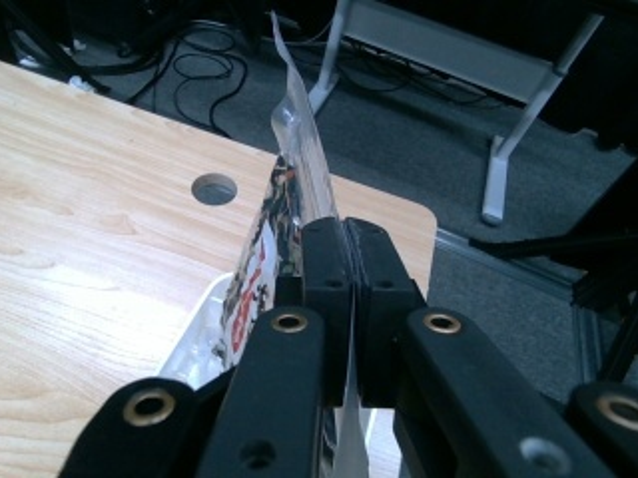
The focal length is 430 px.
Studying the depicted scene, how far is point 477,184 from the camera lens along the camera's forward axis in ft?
5.075

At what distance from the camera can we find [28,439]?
295 mm

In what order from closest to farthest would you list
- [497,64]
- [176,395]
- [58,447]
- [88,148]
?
1. [176,395]
2. [58,447]
3. [88,148]
4. [497,64]

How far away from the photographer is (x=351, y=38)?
5.121ft

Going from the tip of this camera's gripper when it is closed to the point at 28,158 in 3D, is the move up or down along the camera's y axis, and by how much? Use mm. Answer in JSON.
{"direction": "up", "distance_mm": 95}

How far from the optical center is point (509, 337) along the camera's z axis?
1157 mm

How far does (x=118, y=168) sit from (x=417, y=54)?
131.7 cm

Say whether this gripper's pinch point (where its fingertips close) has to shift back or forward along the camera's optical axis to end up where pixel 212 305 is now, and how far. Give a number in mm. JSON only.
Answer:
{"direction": "forward", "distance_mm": 230}

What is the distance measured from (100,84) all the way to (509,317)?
150.7 cm

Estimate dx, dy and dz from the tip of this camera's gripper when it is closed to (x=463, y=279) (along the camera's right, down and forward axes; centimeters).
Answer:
(40.3, 10.7, 113.0)

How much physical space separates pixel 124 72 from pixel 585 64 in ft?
5.549

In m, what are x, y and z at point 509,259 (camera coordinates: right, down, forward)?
(0.567, 0.063, 1.314)

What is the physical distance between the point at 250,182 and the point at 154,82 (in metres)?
1.268

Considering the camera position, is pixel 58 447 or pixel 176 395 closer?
pixel 176 395

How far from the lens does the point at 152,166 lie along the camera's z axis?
47.4 cm

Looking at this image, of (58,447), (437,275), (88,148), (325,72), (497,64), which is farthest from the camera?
(325,72)

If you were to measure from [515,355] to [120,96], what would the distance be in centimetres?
146.5

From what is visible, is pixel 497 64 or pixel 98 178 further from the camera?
pixel 497 64

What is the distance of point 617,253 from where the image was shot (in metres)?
1.166

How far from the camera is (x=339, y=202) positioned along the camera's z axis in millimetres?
498

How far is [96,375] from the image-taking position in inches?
12.99

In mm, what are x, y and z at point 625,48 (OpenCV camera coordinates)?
(1068, -666, 1550)

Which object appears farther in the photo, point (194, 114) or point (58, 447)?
point (194, 114)

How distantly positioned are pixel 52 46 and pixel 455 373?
5.585 feet

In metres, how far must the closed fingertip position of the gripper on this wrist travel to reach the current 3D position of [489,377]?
0.055

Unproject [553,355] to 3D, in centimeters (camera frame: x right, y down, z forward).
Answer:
(61.2, 30.5, 115.1)

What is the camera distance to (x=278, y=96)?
1625mm
